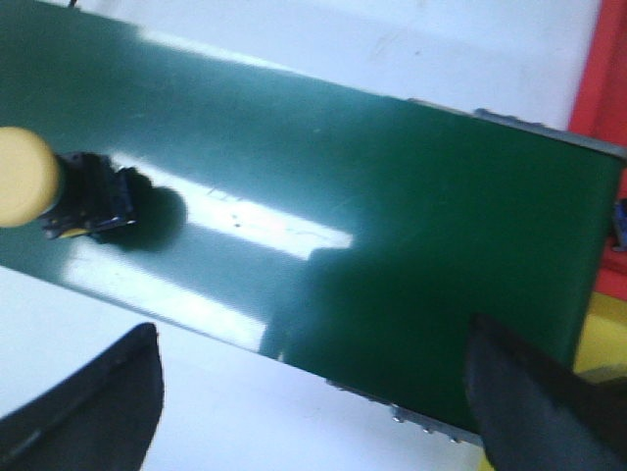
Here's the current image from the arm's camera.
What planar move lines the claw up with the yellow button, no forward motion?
Left: 0.096 meters and up: 0.032 meters
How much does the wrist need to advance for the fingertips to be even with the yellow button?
0.059 meters
